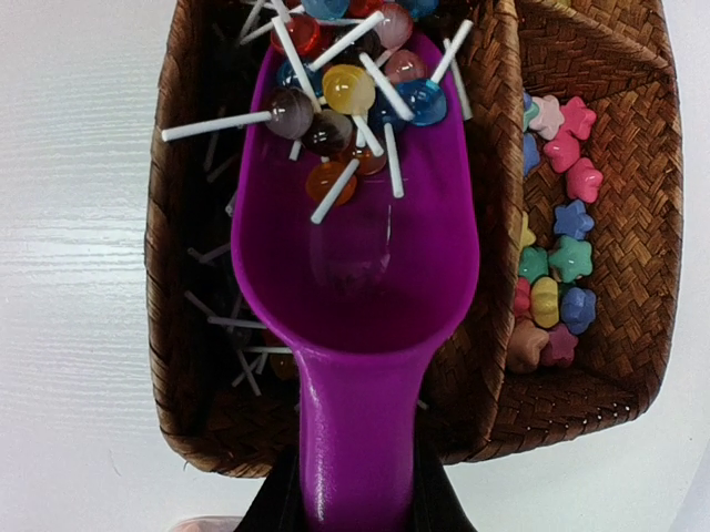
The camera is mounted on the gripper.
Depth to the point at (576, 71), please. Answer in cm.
14.0 centimetres
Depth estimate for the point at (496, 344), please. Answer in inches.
4.1 inches
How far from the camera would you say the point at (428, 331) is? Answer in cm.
7.3 centimetres
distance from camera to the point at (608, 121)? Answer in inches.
6.2 inches
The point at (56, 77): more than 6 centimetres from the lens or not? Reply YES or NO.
YES
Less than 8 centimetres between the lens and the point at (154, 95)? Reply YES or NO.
NO
